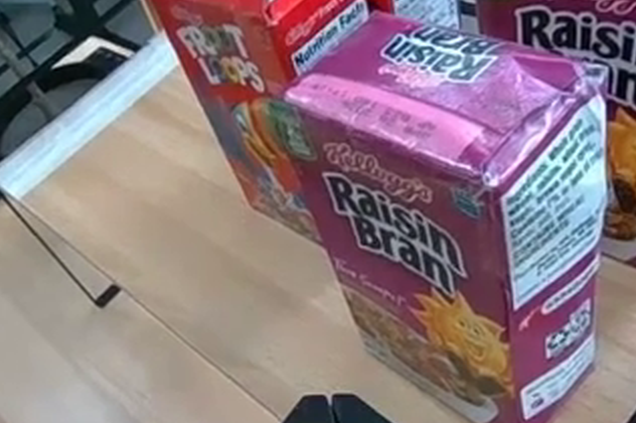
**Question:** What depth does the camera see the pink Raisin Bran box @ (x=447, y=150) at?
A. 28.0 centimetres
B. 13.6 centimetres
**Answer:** B

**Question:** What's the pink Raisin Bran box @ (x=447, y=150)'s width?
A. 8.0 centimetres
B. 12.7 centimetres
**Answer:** A

